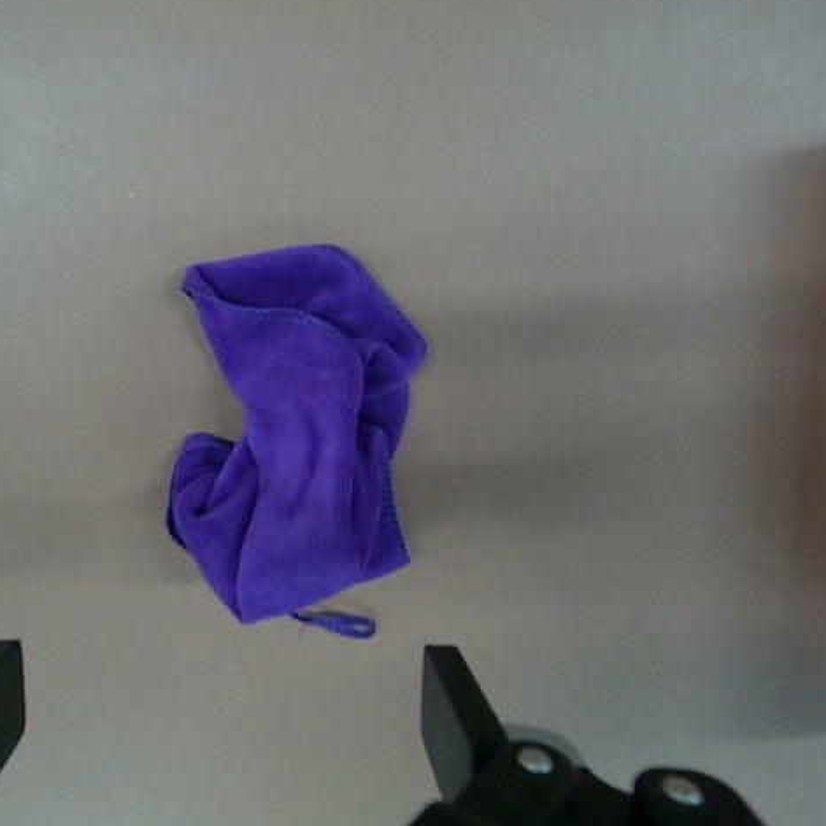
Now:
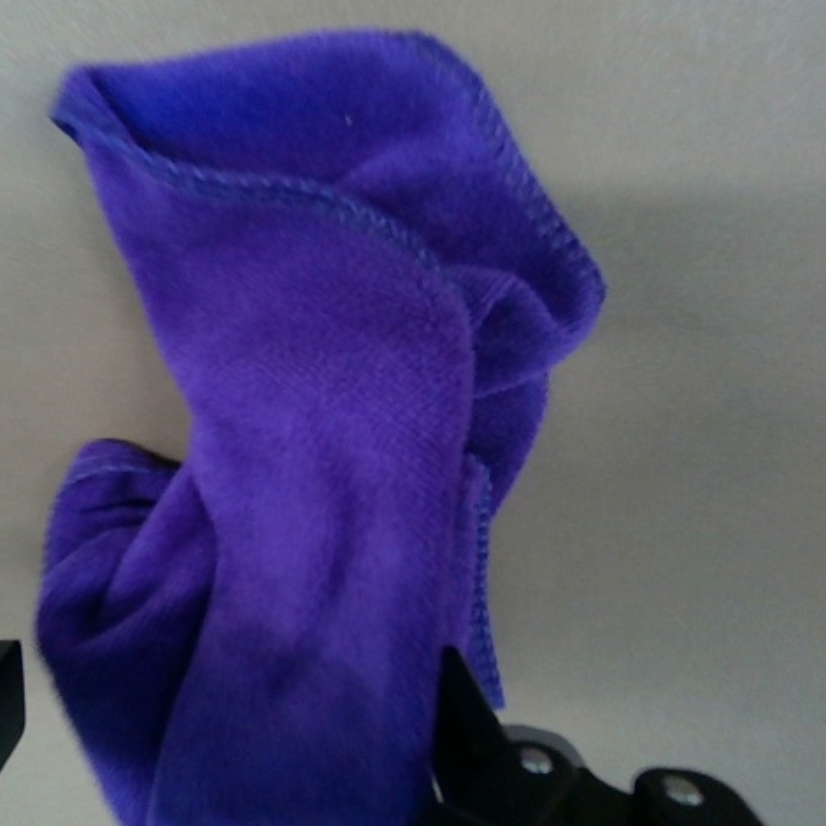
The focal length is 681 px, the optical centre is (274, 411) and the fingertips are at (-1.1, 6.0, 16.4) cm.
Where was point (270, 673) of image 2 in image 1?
[287, 511]
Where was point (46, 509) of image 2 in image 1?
[170, 469]
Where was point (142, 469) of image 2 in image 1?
[218, 444]
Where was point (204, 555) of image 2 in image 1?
[253, 478]
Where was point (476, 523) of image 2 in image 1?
[380, 458]
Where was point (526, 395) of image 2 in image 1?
[398, 395]
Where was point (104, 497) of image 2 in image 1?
[200, 459]
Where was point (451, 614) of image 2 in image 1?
[371, 497]
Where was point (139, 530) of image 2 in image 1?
[220, 471]
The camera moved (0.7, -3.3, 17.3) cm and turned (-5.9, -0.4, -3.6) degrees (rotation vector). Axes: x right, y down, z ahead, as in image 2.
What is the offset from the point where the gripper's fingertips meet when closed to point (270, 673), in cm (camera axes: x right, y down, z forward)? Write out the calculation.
Match in image 1: (287, 511)
Lens distortion: small
Without the rotation = (287, 511) rotated by (5.9, 0.4, 3.6) degrees = (288, 441)
Parallax in y = 441 - 673 = -232 px
Pixels from centre = 441 - 411 = 30 px
Depth = (focal length · move down - pixels from centre · move ahead) / parallax = (681 · (-3.3) - 30 · 17.3) / (-232) = (-2247.3 - 519) / (-232) = -2766.3 / (-232) = 11.9 cm
Right of the camera = (x - centre x) · depth / focal length = (270 - 274) · 11.9 / 681 = -0.1 cm
Down from the camera = (y - centre y) · depth / focal length = (673 - 411) · 11.9 / 681 = 4.6 cm
Offset = (right, down, depth) - fingertips = (-0.1, 4.6, 11.9) - (-1.1, 6.0, 16.4) = (1.0, -1.4, -4.5) cm
Would closing now pinch that exact spot? no
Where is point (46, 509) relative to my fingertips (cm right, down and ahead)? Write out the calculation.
Match in image 1: (170, 469)
Lens distortion: small
Without the rotation = (170, 469) rotated by (5.9, 0.4, 3.6) degrees = (174, 392)
Parallax in x = 174 - 46 = 128 px
Pixels from centre = 174 - 274 = -100 px
Depth = (focal length · move right - pixels from centre · move ahead) / parallax = (681 · 0.7 - (-100) · 17.3) / 128 = (476.7 - (-1730)) / 128 = 2206.7 / 128 = 17.2 cm
Right of the camera = (x - centre x) · depth / focal length = (46 - 274) · 17.2 / 681 = -5.8 cm
Down from the camera = (y - centre y) · depth / focal length = (509 - 411) · 17.2 / 681 = 2.5 cm
Offset = (right, down, depth) - fingertips = (-5.8, 2.5, 17.2) - (-1.1, 6.0, 16.4) = (-4.7, -3.5, 0.8) cm
Would closing now pinch that exact spot? no
